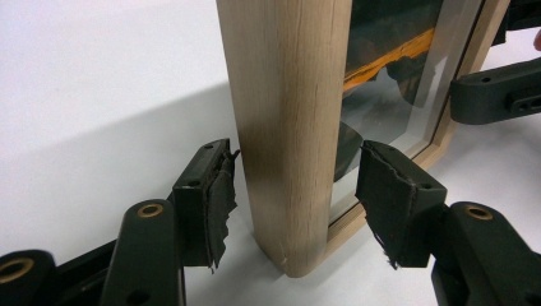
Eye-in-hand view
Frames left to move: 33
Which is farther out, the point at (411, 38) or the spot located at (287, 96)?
the point at (411, 38)

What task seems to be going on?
Handling a wooden frame

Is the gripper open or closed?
Open, around a frame's edge

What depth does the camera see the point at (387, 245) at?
8.1 cm

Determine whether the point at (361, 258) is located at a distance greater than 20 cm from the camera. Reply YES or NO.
NO

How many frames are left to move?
33 frames

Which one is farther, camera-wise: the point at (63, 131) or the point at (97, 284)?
the point at (63, 131)

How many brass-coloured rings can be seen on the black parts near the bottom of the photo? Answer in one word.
Three

